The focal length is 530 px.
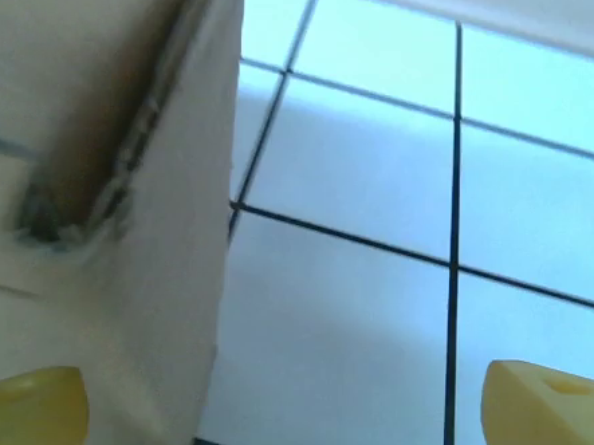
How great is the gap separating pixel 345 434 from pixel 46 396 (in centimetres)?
13.1

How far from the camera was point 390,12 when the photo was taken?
352 millimetres

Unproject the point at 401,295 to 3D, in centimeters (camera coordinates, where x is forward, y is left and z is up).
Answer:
(22.6, -4.4, -3.0)

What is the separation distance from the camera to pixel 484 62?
336mm

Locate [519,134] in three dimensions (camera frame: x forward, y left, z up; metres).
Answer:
(0.300, -0.125, 0.050)

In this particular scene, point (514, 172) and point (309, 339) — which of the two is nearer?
point (309, 339)

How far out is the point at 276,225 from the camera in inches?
9.24

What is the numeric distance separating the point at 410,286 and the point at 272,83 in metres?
0.134

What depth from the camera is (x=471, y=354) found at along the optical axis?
216 mm

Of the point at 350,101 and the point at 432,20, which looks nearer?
the point at 350,101

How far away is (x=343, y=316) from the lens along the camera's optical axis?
215 mm

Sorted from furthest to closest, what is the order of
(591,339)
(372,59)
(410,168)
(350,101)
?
(372,59) → (350,101) → (410,168) → (591,339)

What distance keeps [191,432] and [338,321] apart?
7.2 centimetres

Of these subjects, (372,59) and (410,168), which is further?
(372,59)

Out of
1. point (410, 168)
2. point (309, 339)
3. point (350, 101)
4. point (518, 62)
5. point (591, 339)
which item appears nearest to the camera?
point (309, 339)

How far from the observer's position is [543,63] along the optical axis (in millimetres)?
346

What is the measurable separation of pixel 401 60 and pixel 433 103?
0.127 ft

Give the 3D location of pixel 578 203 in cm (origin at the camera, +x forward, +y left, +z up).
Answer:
(27.7, -14.4, 1.0)

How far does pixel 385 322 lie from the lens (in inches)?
8.56

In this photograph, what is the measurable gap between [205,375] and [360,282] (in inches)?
3.07

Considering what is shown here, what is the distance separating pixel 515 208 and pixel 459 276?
0.186 feet

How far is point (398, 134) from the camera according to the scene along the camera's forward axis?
0.283 metres

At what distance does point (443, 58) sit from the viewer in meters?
0.331
